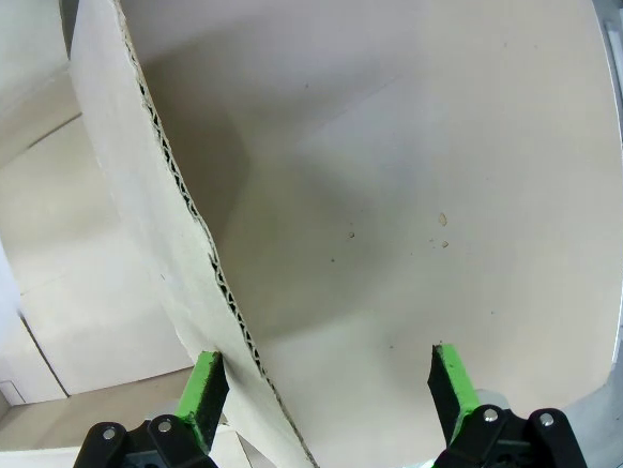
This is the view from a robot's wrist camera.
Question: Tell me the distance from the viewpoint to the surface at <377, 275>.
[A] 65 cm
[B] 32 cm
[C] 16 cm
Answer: B

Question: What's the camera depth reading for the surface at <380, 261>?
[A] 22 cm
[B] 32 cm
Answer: B

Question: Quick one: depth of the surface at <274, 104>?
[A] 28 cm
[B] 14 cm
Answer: A

